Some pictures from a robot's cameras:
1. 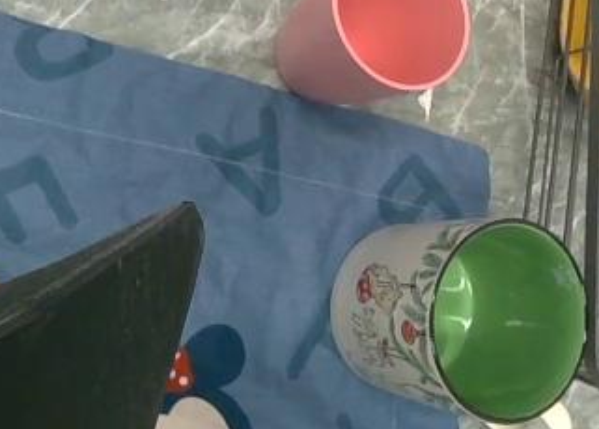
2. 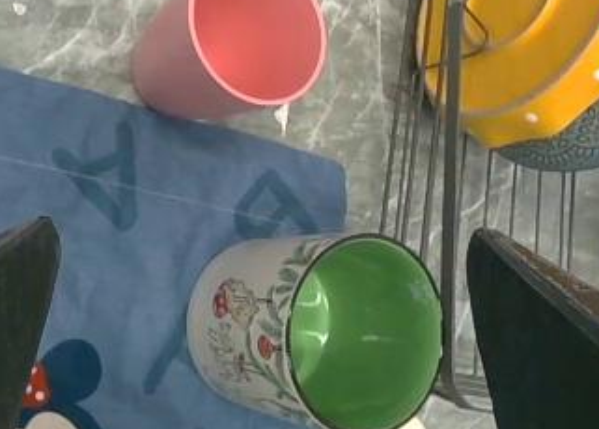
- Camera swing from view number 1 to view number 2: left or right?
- Right.
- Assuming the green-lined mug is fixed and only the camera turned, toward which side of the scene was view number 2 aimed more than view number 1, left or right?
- Right.
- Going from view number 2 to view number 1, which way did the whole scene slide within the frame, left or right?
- Right.
